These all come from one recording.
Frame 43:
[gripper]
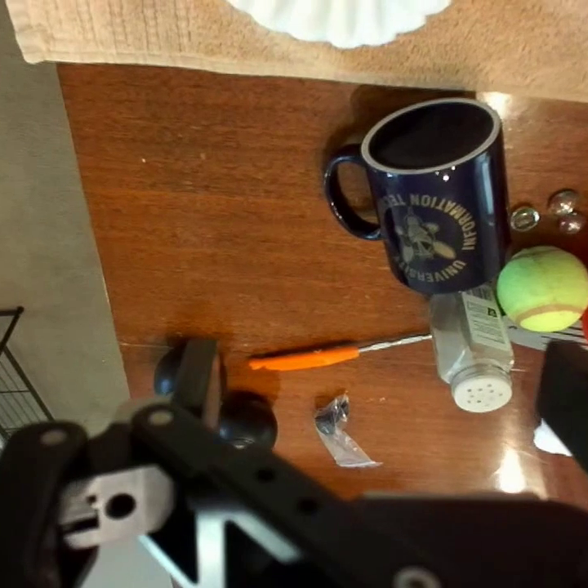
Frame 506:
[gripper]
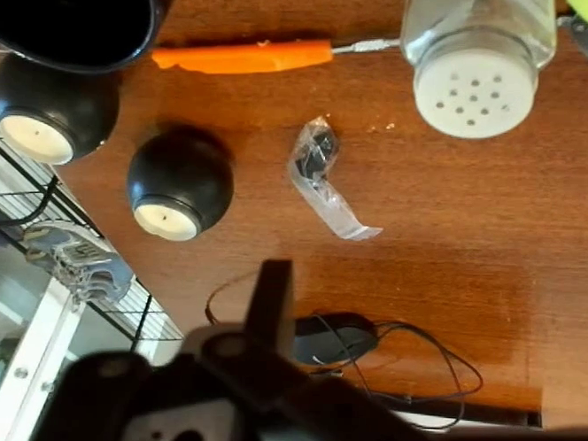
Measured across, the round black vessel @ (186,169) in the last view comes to 6.5cm.
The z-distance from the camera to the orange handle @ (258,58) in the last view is 34.3cm.
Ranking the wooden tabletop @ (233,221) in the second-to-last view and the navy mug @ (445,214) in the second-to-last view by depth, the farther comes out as the wooden tabletop.
